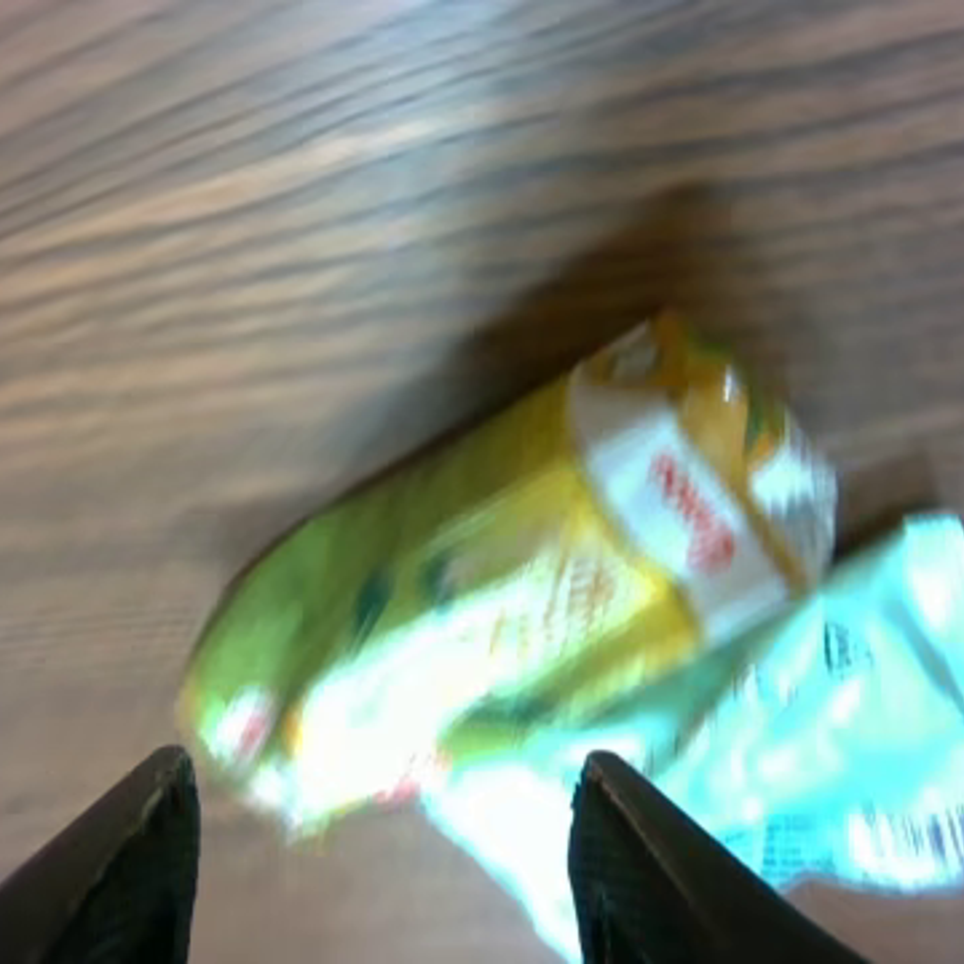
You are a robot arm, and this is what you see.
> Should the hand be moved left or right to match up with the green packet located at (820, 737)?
Right, as far as I can tell.
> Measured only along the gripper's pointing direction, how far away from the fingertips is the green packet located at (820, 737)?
The green packet located at (820, 737) is 0.066 m ahead.
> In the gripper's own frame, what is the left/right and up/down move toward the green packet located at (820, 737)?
The alignment correction needed for the green packet located at (820, 737) in gripper coordinates is 0.089 m right and 0.049 m down.
